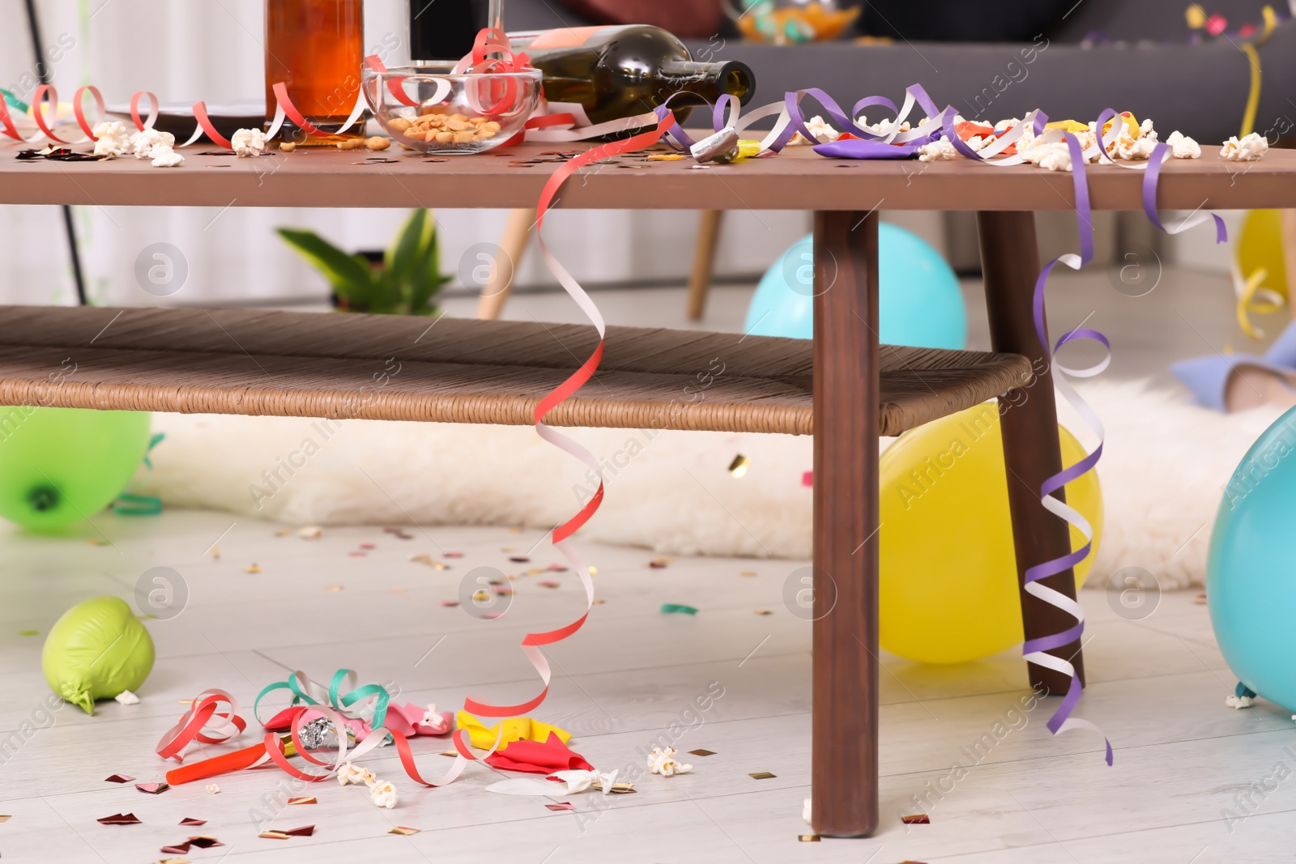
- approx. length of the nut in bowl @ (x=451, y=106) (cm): 12.8
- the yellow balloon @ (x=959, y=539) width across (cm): 22.8
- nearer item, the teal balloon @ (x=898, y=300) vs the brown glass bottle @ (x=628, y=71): brown glass bottle
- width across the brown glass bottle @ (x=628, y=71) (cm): 7.7
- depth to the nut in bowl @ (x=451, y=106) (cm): 173.0
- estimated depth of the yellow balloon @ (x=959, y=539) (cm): 189.5
